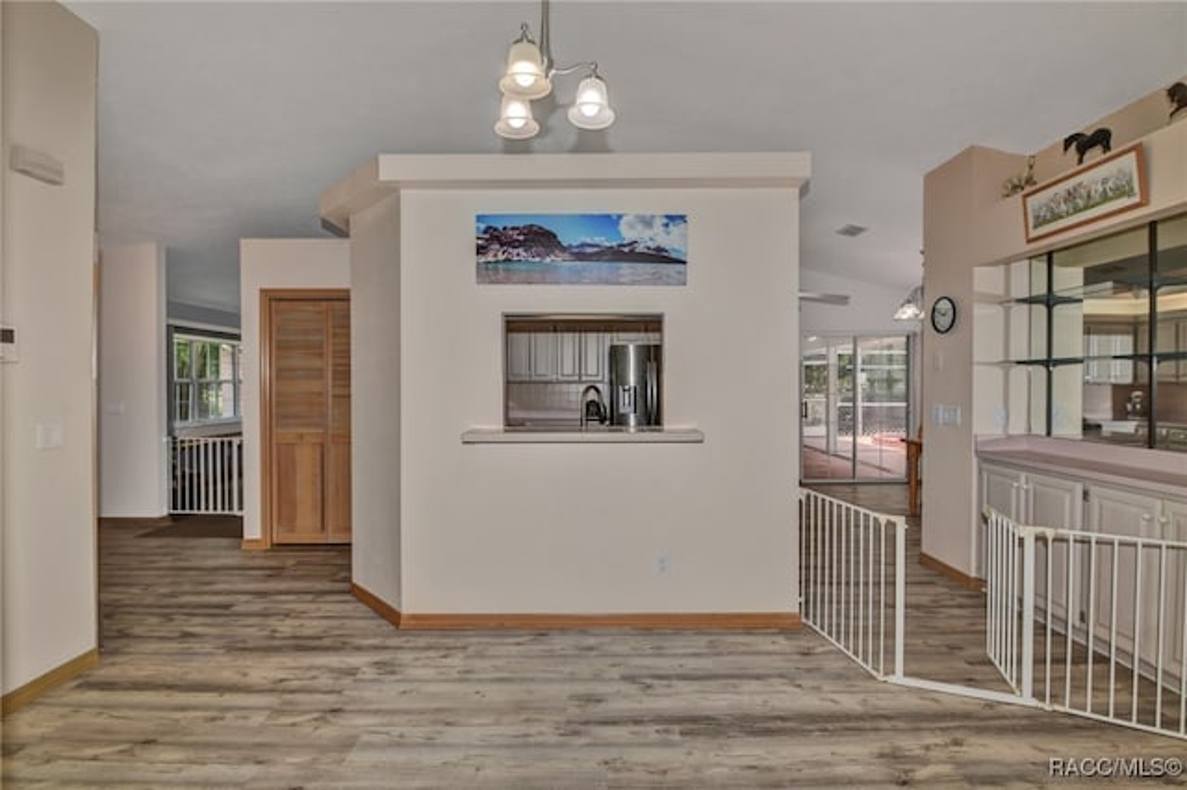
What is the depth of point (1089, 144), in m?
3.48
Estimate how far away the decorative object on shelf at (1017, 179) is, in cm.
403.5
